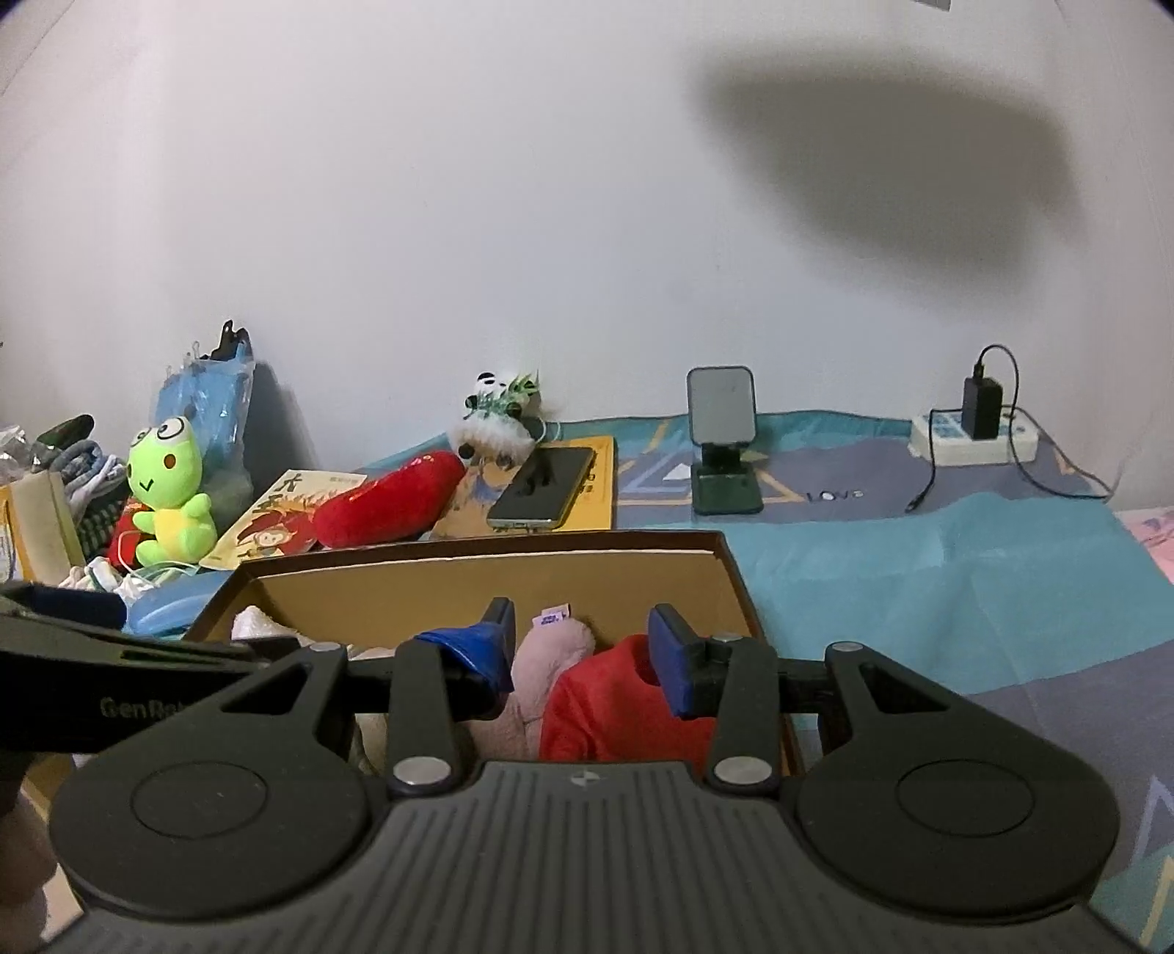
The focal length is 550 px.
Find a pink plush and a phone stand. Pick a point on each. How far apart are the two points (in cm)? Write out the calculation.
Pink plush: pixel (552, 647), depth ~ 28.0 cm
Phone stand: pixel (723, 422), depth ~ 52.3 cm
Offset in the image plane ~ 21.1 cm
Depth offset = 52.3 - 28.0 = 24.3 cm
Distance = sqrt(offset in the image plane**2 + depth offset**2) = sqrt(21.1**2 + 24.3**2) = 32.2 cm
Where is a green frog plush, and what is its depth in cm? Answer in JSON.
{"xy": [165, 468], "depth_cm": 48.5}
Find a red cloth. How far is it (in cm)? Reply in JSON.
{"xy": [605, 707], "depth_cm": 21.3}
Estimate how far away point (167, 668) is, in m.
0.093
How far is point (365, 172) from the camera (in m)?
0.543
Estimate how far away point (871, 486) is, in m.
0.510
